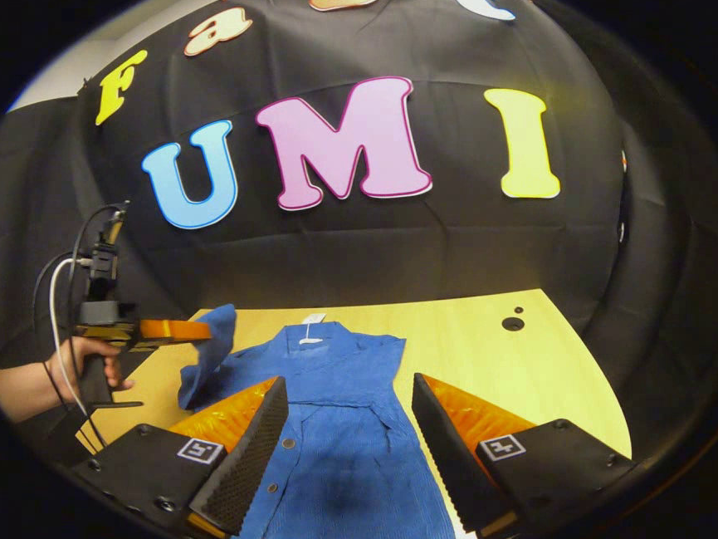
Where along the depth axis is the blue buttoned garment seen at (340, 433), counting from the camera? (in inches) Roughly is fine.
approximately 13 inches
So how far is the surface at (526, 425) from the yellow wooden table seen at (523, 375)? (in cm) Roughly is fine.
approximately 40 centimeters
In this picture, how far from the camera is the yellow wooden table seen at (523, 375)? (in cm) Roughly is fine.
approximately 38 centimeters
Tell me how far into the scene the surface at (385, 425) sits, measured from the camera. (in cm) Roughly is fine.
approximately 34 centimeters
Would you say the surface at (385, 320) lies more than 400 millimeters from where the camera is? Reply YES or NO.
YES
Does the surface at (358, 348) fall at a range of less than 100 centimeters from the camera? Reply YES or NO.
YES
